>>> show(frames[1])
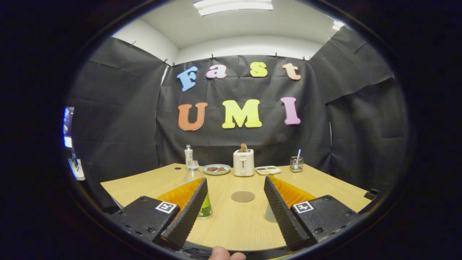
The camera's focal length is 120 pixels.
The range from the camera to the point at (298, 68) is 916 millimetres.
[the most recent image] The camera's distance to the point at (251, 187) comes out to 476 millimetres.
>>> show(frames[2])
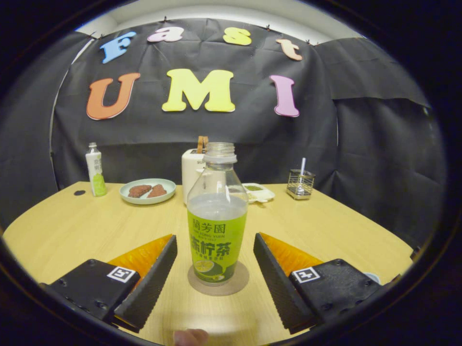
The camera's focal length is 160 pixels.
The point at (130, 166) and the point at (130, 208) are 327 millimetres apart.
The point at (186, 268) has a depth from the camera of 188 millimetres.
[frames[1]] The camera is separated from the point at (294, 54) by 957 millimetres.
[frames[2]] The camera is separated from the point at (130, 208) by 351 millimetres.
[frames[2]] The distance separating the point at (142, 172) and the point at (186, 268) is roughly 561 millimetres.
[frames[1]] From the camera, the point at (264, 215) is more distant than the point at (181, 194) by 150 millimetres.
